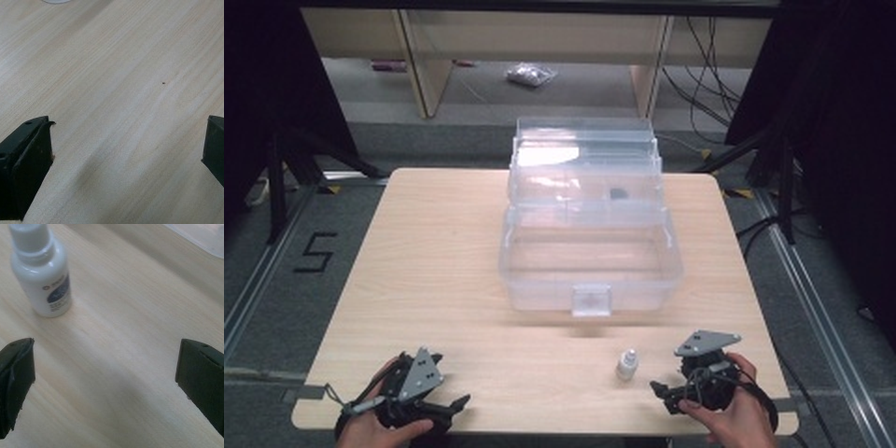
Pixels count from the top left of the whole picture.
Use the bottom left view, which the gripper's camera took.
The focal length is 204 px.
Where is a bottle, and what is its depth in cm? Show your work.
Position in the image: (43, 275)
Endpoints: (14, 272), (67, 266)
Apparent size = √((67 - 14)² + (272 - 266)²) = 53 px
Physical size ≈ 2.8 cm
Distance from the camera = focal length × physical size / apparent size = 204 × 2.8 / 53 = 10.8 cm
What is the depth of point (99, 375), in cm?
13.7
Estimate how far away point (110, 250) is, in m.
0.167
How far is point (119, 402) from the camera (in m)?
0.132
